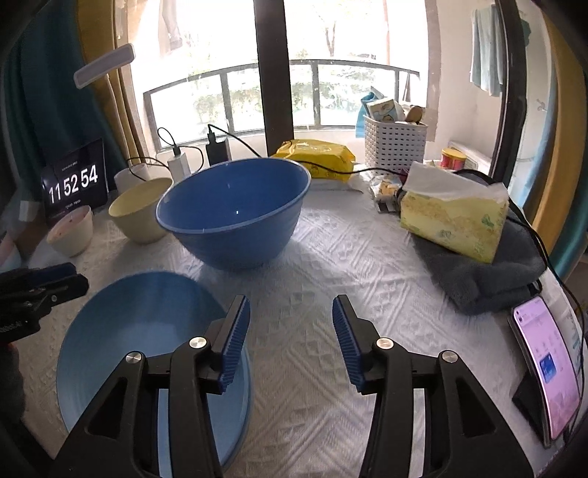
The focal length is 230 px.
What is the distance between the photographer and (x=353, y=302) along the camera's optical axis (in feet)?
0.65

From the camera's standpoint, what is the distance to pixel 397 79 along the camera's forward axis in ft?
4.92

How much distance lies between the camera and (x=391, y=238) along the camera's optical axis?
257mm

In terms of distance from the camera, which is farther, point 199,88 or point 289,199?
point 199,88

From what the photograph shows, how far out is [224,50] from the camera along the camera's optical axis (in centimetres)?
131.6

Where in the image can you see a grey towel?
(485, 272)

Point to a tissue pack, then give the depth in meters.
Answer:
(455, 220), 0.179 meters

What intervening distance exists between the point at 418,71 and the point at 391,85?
1.100 ft

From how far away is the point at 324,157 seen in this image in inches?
13.36

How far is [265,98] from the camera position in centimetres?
44.6

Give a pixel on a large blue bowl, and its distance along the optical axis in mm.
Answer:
[235,217], 295 mm

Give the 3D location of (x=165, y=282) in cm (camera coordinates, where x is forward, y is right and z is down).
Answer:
(18.1, -11.4, 3.9)

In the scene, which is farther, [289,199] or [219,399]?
[289,199]

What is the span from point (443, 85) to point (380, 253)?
217.6cm

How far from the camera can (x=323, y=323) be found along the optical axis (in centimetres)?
18.3

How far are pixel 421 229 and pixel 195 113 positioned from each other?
205.7 cm

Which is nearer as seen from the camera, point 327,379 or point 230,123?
point 327,379

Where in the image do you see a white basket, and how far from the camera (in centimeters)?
(395, 147), 32.2 centimeters

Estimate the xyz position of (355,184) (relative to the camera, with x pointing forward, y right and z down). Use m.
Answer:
(0.350, 0.106, -0.091)

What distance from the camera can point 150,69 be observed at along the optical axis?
1.28 m

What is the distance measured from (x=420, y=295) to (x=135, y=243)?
0.39 m

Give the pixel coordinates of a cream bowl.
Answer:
(139,209)

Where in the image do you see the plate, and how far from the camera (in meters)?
(147,331), 0.171 meters
